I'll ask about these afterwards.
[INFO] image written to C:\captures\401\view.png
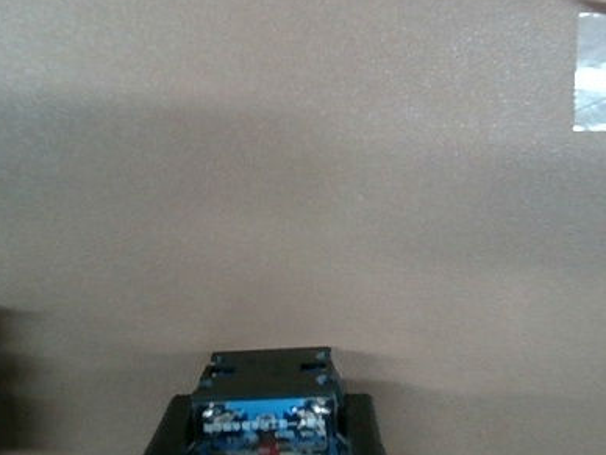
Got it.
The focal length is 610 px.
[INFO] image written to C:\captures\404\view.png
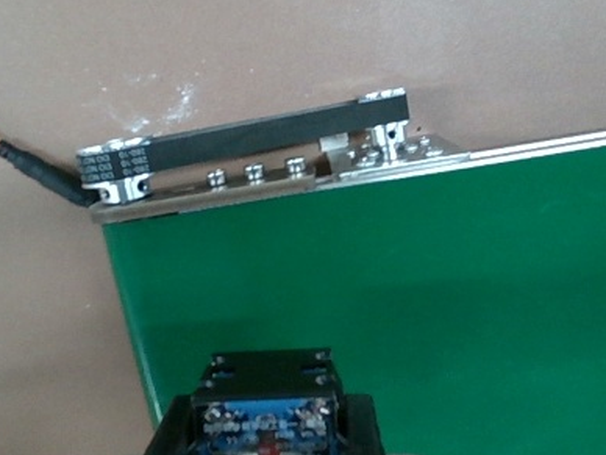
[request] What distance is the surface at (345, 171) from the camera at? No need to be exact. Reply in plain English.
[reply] I'd say 9 in.
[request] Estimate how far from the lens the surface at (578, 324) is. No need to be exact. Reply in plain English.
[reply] I'd say 9 in.
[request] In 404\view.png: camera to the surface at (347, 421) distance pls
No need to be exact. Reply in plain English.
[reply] Somewhere near 6 in.
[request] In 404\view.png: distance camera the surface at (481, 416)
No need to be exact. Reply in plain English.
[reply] The camera is 9 in from the surface at (481, 416).
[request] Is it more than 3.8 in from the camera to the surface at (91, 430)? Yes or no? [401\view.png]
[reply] yes
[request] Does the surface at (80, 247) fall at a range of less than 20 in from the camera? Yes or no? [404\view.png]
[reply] yes
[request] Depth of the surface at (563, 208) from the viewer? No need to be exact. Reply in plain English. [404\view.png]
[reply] The surface at (563, 208) sits about 8 in away.
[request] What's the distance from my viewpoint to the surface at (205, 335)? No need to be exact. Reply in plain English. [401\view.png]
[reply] 6 in, roughly.
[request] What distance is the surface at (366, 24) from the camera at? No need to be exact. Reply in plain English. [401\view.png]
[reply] It's about 6 in away.
